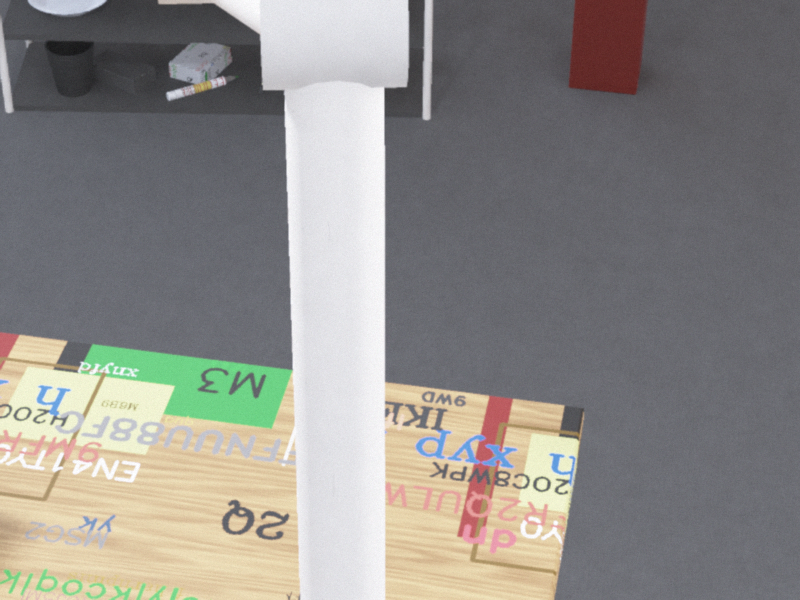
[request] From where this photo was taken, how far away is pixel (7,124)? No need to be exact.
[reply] 3.3 metres
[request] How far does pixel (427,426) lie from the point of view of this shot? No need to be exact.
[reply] 1.4 metres
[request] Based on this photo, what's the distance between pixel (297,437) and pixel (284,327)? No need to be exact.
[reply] 2.0 metres
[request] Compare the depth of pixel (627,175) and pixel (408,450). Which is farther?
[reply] pixel (627,175)
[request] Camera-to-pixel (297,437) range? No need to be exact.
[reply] 0.9 metres
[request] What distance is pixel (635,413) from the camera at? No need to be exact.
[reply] 2.7 metres
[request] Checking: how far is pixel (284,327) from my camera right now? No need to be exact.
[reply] 2.9 metres
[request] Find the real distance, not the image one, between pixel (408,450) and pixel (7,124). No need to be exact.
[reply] 2.1 metres
